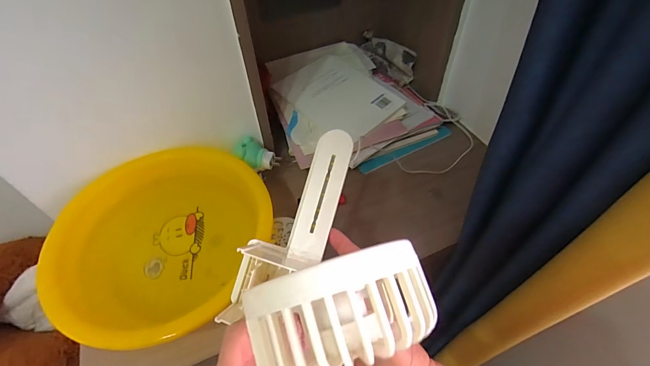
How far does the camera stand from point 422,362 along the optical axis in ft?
0.818

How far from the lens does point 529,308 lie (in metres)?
0.393

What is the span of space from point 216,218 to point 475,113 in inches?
20.27

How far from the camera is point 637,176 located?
0.262m

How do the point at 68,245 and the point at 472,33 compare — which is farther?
the point at 472,33

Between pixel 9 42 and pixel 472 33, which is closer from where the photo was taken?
pixel 9 42

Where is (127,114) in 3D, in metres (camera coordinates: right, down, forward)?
(-0.348, -0.121, 0.588)

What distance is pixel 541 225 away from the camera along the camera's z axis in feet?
1.240

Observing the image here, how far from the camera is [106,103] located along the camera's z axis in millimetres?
559

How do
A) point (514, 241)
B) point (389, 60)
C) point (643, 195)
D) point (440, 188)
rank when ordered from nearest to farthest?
point (643, 195)
point (514, 241)
point (440, 188)
point (389, 60)

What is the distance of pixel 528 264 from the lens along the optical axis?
41.8cm

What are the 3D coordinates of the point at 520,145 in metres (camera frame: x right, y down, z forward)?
(0.215, -0.042, 0.368)

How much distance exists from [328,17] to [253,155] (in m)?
0.407

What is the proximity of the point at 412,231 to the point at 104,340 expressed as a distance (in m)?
0.419

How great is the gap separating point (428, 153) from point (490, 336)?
1.064 ft

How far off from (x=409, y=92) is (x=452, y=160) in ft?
0.697

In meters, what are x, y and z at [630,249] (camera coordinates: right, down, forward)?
(0.245, 0.053, 0.267)

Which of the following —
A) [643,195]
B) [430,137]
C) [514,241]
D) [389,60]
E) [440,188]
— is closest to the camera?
[643,195]

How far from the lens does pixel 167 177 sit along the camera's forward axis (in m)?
0.522

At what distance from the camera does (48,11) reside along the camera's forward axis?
1.534 ft

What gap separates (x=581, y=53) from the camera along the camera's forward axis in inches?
11.34

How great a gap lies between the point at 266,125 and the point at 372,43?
35.6 centimetres
